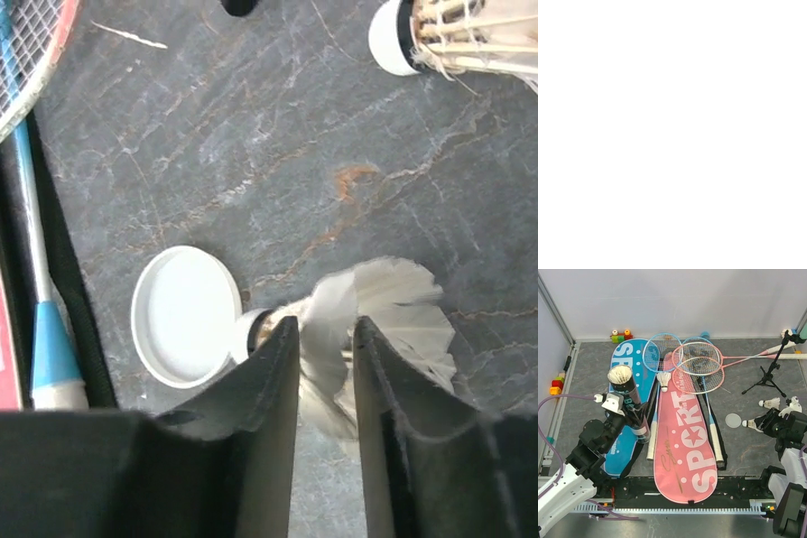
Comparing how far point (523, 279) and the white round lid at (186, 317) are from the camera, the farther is the white round lid at (186, 317).
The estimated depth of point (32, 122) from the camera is 0.33 m.
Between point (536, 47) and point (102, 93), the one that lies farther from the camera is point (102, 93).
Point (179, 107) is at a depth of 0.25 m.
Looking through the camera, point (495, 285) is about 0.16 m away.
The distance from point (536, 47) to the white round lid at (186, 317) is 0.18 m.
